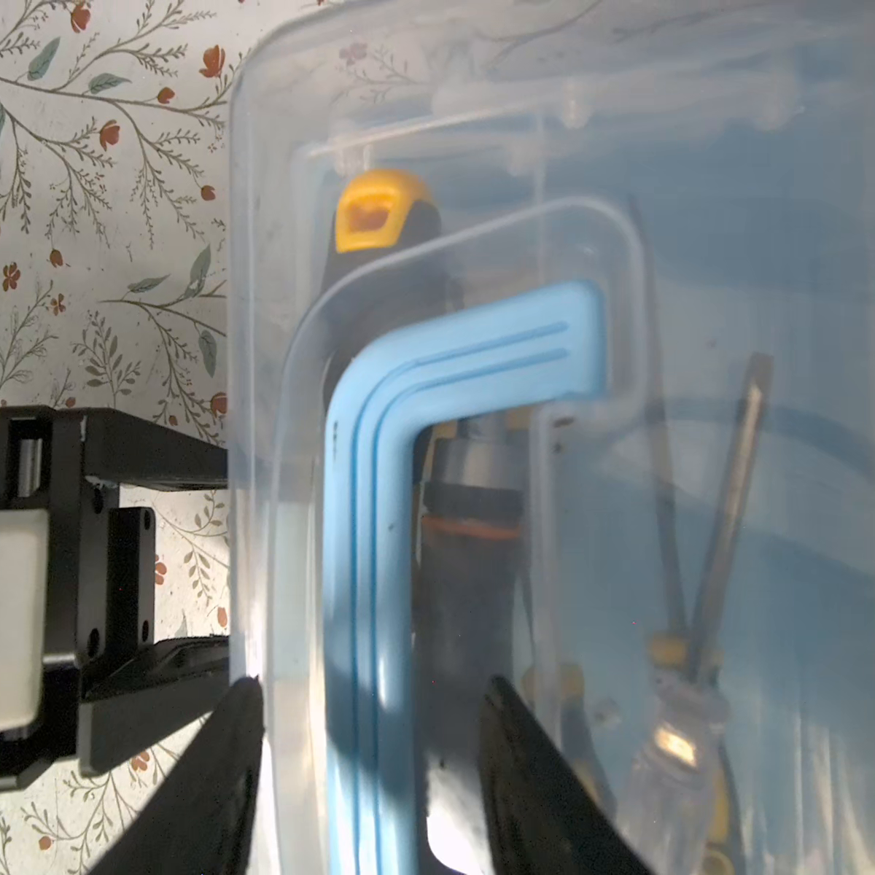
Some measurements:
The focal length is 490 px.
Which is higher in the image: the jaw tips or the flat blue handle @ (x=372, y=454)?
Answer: the flat blue handle @ (x=372, y=454)
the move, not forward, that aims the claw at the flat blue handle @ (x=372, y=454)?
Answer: 0.1 cm to the right, 3.9 cm up
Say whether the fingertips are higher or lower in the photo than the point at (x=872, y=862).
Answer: higher
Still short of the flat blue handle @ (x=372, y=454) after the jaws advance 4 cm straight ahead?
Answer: no
